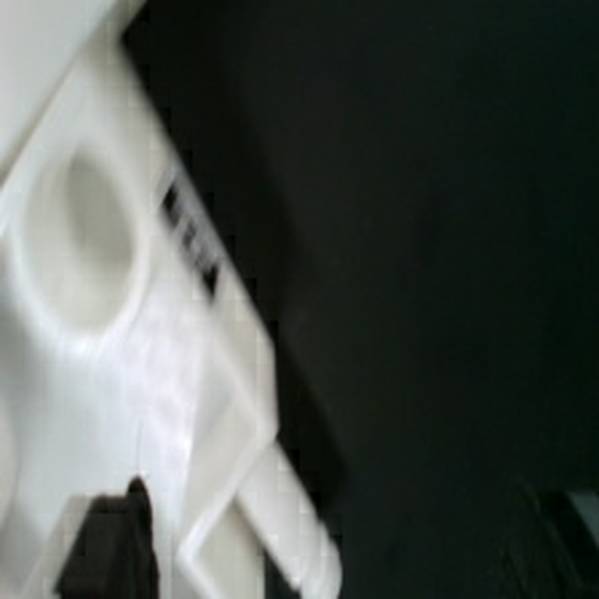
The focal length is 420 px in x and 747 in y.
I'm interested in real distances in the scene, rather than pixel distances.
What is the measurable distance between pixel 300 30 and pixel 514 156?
7.5 centimetres

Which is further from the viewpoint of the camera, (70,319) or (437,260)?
(437,260)

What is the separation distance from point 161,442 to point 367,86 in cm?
9.4

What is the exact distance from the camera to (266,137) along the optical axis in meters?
0.130

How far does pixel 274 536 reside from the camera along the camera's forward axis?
0.145 m

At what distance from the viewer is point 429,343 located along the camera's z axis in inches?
5.97

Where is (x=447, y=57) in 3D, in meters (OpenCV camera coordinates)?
(0.044, -0.041, 0.131)

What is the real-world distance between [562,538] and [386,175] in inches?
3.19

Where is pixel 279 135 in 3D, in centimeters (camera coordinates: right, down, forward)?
(-0.8, -2.8, 13.0)

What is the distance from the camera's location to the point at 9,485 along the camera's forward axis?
143mm

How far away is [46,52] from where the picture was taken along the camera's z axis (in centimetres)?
9.5

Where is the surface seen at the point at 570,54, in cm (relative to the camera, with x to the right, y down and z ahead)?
(8.5, -4.3, 13.5)

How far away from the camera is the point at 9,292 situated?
5.10 inches

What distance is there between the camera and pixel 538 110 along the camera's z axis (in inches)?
5.42

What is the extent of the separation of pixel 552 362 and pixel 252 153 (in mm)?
119

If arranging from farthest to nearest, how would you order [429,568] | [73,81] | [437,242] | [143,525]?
[429,568]
[437,242]
[73,81]
[143,525]

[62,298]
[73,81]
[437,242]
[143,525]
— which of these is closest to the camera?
[143,525]

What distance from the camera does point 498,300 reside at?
15.1cm

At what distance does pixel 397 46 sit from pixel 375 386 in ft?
0.216

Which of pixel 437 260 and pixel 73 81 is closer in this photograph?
pixel 73 81

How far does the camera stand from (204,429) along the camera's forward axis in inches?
5.55

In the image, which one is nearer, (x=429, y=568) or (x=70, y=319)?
(x=70, y=319)

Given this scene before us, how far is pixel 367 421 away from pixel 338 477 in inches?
0.66
